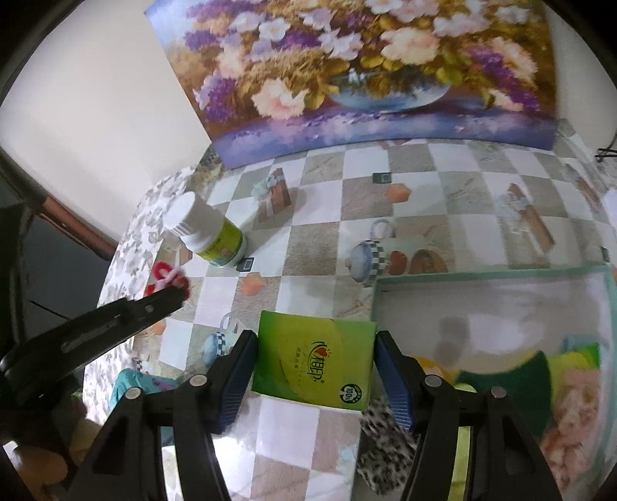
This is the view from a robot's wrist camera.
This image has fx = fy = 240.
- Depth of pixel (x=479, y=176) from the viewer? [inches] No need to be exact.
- 9 in from the camera.
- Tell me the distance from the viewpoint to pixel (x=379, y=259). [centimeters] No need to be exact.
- 23 cm or so.
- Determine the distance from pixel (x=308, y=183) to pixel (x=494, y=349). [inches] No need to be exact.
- They're about 12 in apart.
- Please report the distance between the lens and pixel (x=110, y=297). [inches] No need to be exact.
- Looks like 16 in.
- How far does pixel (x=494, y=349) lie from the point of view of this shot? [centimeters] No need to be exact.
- Its depth is about 15 cm.
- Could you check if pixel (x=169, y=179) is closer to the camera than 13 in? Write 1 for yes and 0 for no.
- 0
